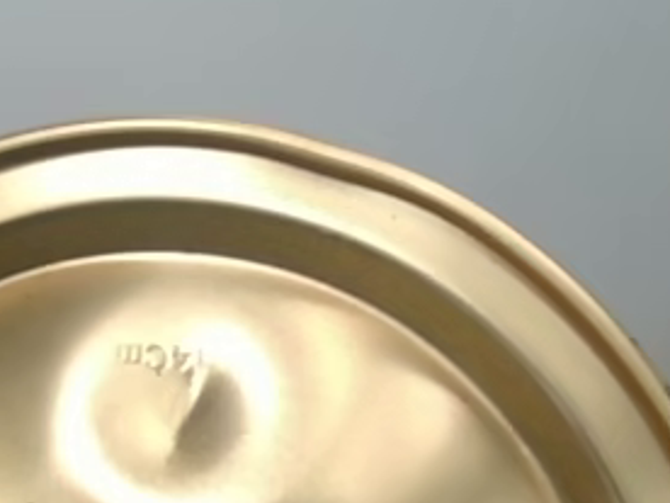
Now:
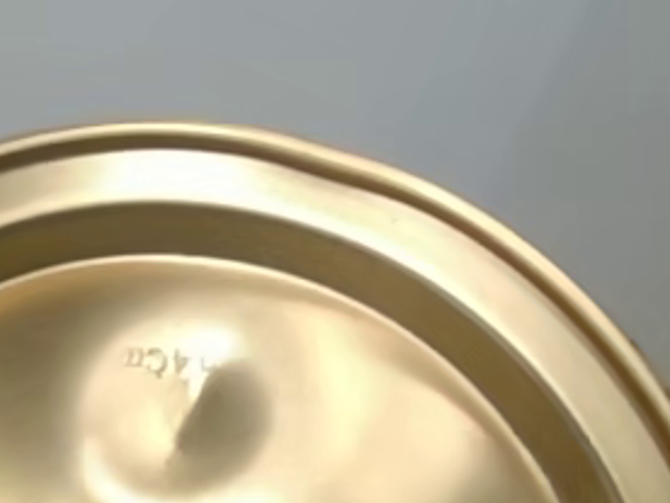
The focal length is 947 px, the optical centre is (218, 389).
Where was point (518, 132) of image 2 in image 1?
out of view
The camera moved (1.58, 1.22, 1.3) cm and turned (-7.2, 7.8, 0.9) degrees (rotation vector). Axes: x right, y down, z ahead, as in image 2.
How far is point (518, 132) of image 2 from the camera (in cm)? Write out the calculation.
In image 1: out of view, so can't triangulate
Depth by eye ≈ 39.8 cm
